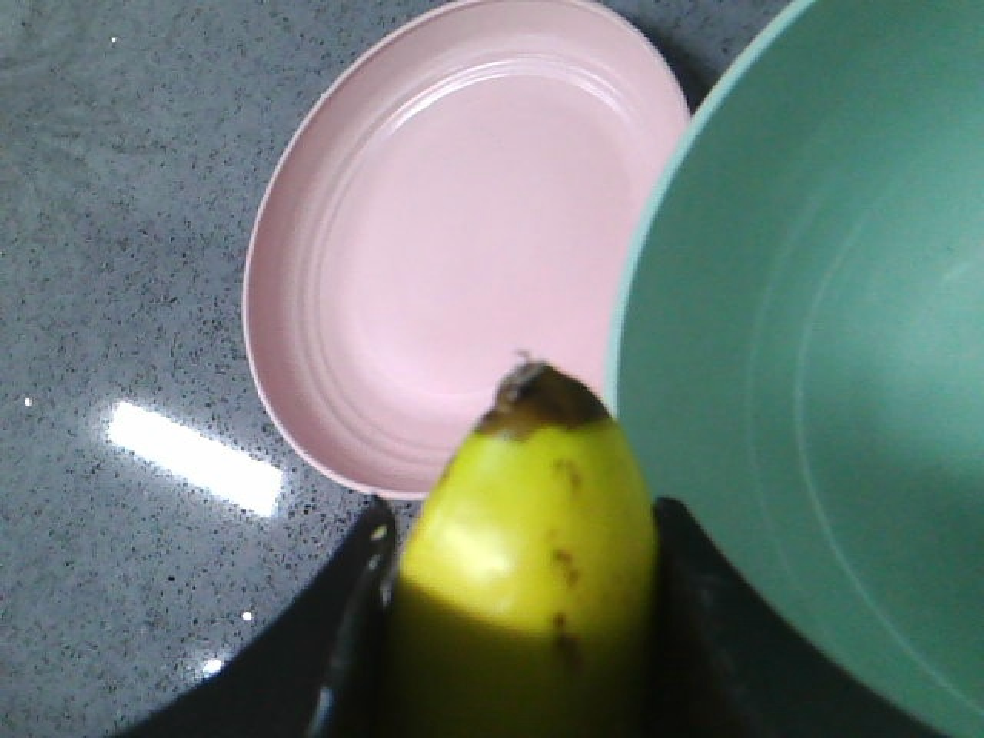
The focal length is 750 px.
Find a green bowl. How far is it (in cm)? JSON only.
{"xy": [797, 365], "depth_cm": 19.2}
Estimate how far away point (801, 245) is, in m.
0.185
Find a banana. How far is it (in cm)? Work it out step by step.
Location: (525, 588)
Edge pixels: (406, 545), (655, 564)
Span in pixels = √((655 − 406)² + (564 − 545)²) = 250 px
Actual span ≈ 3.0 cm
Distance = focal length × actual span ÷ span in pixels = 750 × 3.0 ÷ 250 = 9.0 cm
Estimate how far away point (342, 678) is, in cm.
7.1
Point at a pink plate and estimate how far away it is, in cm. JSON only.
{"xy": [452, 206], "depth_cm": 30.4}
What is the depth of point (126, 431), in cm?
38.0
